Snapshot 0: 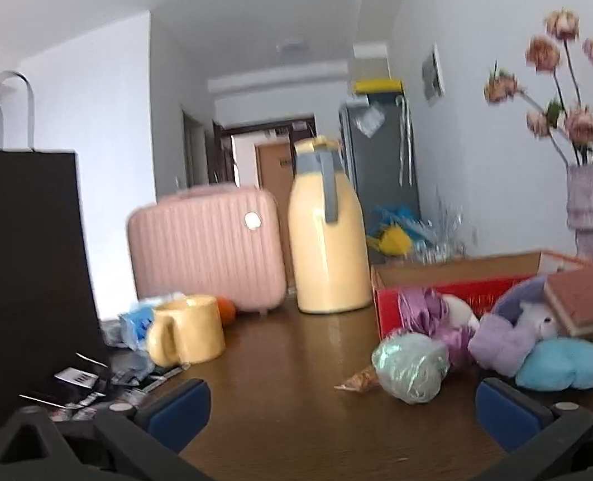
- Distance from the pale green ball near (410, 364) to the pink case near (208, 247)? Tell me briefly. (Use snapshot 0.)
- approx 52.2 centimetres
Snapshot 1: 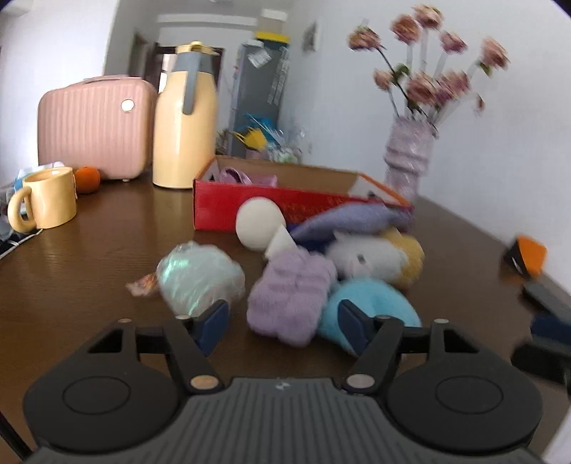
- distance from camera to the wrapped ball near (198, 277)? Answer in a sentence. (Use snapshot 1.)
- I'd estimate 18.4 centimetres.
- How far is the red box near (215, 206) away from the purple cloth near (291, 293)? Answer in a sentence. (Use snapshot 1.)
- That's roughly 19.2 centimetres.
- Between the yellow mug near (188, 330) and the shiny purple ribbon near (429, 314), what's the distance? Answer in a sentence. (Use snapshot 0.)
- That's roughly 31.2 centimetres.
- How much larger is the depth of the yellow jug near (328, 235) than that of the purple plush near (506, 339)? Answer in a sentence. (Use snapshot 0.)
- It's 40.6 centimetres deeper.
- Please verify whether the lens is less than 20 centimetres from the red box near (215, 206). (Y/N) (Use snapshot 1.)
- N
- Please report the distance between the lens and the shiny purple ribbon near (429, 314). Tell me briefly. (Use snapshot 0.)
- Estimated at 42.4 centimetres.
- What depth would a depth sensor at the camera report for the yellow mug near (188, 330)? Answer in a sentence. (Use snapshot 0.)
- Its depth is about 54.0 centimetres.
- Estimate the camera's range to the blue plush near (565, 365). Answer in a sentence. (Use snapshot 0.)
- The blue plush near (565, 365) sits about 28.6 centimetres away.
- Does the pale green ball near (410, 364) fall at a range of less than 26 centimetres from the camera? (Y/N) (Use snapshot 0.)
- N
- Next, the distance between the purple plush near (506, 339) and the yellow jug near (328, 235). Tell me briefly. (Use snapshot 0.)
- Close to 43.5 centimetres.
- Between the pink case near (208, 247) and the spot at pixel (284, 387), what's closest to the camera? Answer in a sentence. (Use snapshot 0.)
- The nearer one is the spot at pixel (284, 387).
